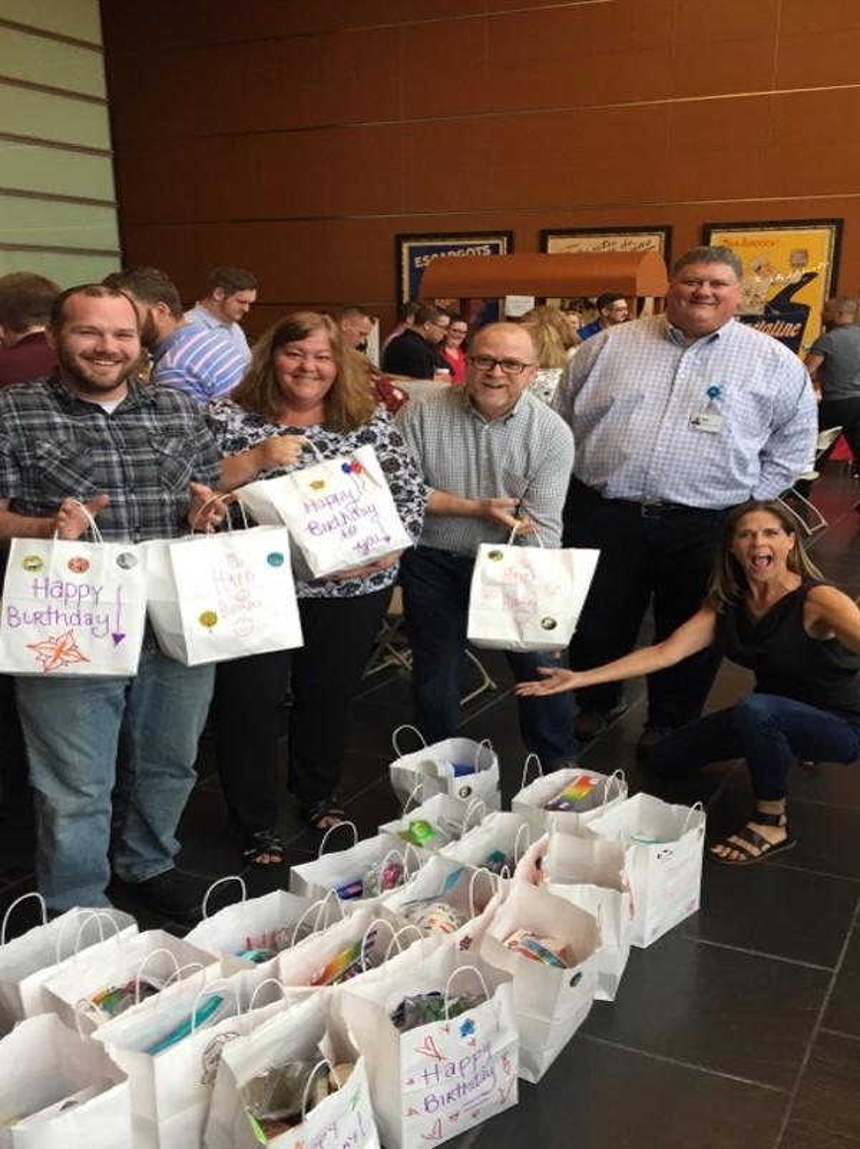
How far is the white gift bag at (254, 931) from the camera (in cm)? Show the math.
Opposite edges: (198, 949), (334, 897)
True span ≈ 28.8 cm
Span in pixels = √((334 − 198)² + (949 − 897)²) = 146 px
Focal length ≈ 1020 px
Depth = focal length × true span / span in pixels = 1020 × 28.8 / 146 = 201.2 cm
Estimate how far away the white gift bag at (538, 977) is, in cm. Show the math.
Opposite edges: (512, 881), (566, 1046)
True span ≈ 31.8 cm
Span in pixels = √((566 − 512)² + (1046 − 881)²) = 174 px
Depth = focal length × true span / span in pixels = 1020 × 31.8 / 174 = 186.4 cm
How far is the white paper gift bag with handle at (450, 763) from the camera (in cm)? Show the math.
Opposite edges: (389, 768), (500, 768)
True span ≈ 29.6 cm
Span in pixels = 500 − 389 = 111 px
Depth = focal length × true span / span in pixels = 1020 × 29.6 / 111 = 272.0 cm
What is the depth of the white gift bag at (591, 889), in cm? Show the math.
Opposite edges: (530, 845), (617, 994)
True span ≈ 36.9 cm
Span in pixels = √((617 − 530)² + (994 − 845)²) = 173 px
Depth = focal length × true span / span in pixels = 1020 × 36.9 / 173 = 217.6 cm
